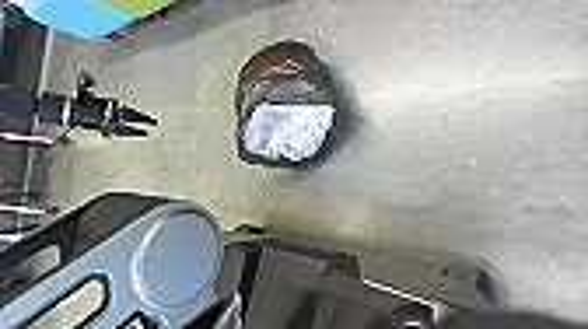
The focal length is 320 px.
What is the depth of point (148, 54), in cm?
163.1
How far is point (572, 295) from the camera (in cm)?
54.7
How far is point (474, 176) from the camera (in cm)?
66.5
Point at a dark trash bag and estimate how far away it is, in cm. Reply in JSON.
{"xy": [285, 75], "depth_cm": 75.5}
